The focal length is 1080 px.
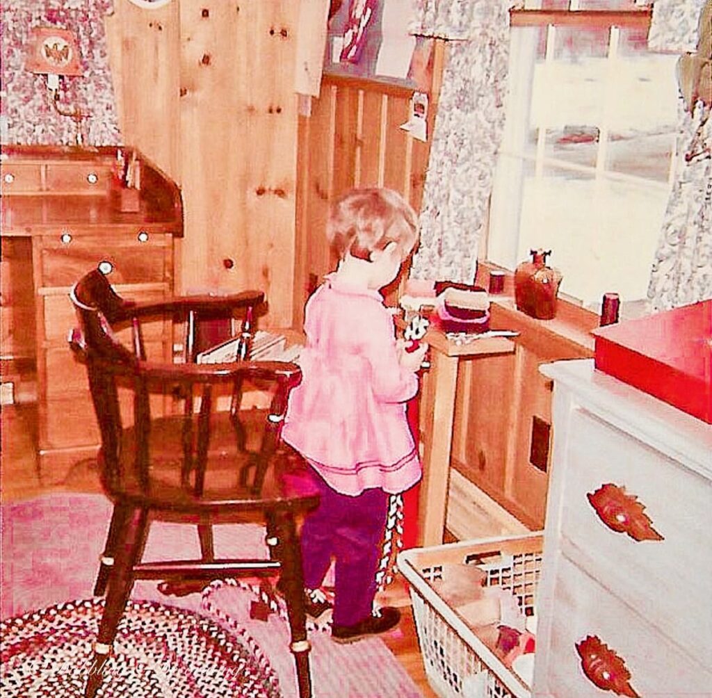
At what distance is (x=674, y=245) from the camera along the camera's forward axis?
7.13 ft

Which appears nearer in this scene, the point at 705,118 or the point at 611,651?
the point at 611,651

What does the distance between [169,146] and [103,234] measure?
0.85 metres

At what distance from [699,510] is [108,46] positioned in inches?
123

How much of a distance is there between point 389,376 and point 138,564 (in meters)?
0.72

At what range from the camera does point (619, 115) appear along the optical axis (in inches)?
106

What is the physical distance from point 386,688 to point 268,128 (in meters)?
2.43

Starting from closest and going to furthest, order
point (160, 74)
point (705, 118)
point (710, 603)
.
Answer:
1. point (710, 603)
2. point (705, 118)
3. point (160, 74)

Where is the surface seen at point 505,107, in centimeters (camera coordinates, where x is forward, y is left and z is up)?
(295, -41, 66)

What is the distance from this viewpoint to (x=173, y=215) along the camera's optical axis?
3516 millimetres

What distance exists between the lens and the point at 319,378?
2529 millimetres

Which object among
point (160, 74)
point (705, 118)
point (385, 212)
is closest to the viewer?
point (705, 118)

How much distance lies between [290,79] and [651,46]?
2290 mm

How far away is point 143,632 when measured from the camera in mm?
2689

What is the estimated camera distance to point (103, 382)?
2244 mm

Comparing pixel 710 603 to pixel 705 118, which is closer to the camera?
pixel 710 603

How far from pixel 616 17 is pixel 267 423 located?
1.26m

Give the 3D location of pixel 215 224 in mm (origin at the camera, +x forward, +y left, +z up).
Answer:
(4301, 559, 493)

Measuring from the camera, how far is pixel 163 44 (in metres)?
4.04

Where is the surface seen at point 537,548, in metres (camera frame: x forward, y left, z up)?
(2.61, -0.44, -0.48)

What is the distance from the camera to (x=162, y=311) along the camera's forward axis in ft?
8.68

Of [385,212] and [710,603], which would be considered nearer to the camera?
[710,603]

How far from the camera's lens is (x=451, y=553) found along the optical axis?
8.39 ft
